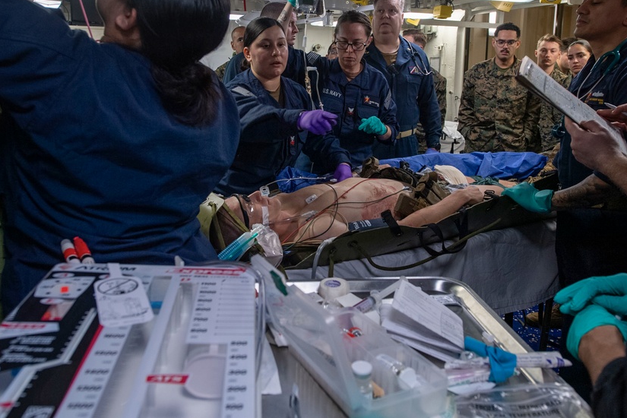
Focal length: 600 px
For this image, determine the depth of the teal nitrile glove at pixel (591, 323).
1) 662 millimeters 2) 1619 millimeters 3) 1036 millimeters 4) 2532 millimeters
3)
closer to camera: the paper on clipboard or the medical training mannequin at pixel (346, 207)?
1) the paper on clipboard 2) the medical training mannequin
1)
Does point (624, 14) fall at a range of less than 970 millimeters from the camera?
1) No 2) Yes
1)
farther from camera: point (21, 28) or point (195, 112)?
1) point (21, 28) 2) point (195, 112)
2)
Give me the direct distance from the teal nitrile glove at pixel (591, 323) to the medical training mannequin at pixel (346, 207).
1) 1592 millimeters 2) 573 millimeters 3) 955 millimeters 4) 2652 millimeters
3)
How far from the camera would you say point (105, 248) is?
1) 102 millimeters 2) 469 millimeters 3) 218 millimeters 4) 1009 millimeters
4)
